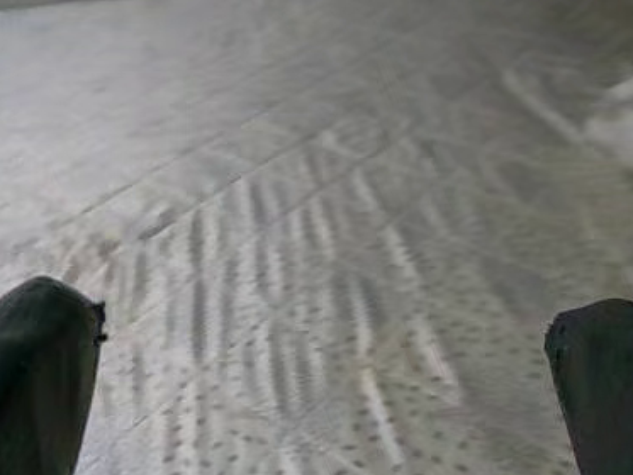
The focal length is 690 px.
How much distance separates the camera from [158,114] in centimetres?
96.3

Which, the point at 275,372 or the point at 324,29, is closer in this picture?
the point at 275,372

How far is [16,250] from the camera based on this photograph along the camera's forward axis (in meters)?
0.722

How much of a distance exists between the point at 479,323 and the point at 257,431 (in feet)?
0.731

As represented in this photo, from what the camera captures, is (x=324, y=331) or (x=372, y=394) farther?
(x=324, y=331)

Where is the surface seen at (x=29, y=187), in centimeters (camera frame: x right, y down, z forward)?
(-34.7, -6.0, 82.4)

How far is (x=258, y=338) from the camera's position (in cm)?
60.4

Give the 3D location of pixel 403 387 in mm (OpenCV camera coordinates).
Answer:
(69, 121, 556)

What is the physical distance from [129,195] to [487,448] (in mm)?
490

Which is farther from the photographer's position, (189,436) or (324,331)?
(324,331)

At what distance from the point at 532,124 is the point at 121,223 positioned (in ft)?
1.721

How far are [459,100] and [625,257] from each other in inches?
14.06

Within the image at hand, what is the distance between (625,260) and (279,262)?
334 mm

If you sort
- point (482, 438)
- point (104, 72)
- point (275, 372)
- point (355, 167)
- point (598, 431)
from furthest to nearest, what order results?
1. point (104, 72)
2. point (355, 167)
3. point (275, 372)
4. point (482, 438)
5. point (598, 431)

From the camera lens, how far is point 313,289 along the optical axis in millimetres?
656

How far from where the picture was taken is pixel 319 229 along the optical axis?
73.3 centimetres

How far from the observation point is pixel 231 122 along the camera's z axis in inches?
36.70

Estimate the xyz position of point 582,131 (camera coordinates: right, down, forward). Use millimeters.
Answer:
(326, -128, 891)

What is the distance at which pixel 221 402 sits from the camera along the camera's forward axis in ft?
1.787

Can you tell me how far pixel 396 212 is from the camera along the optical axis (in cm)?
75.7

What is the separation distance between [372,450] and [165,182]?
44.1 cm

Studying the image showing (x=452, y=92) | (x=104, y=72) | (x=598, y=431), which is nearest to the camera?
(x=598, y=431)

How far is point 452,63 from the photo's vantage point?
106.3cm
